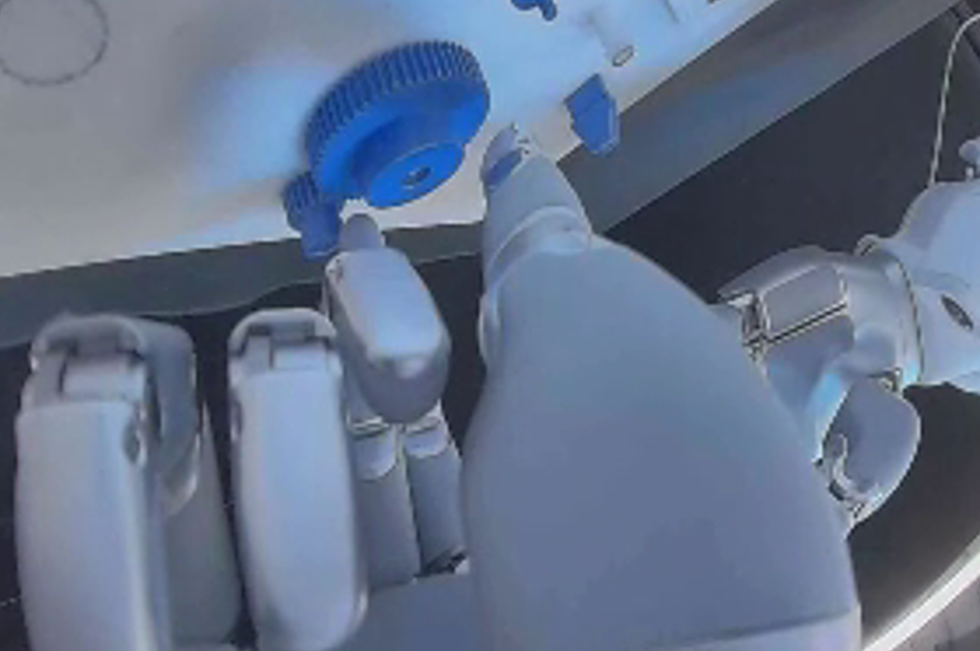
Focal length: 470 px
Looking at the blue gear located at (397, 124), how wide is it?
2.2 inches

distance camera the blue gear located at (397, 124)
5.1 inches

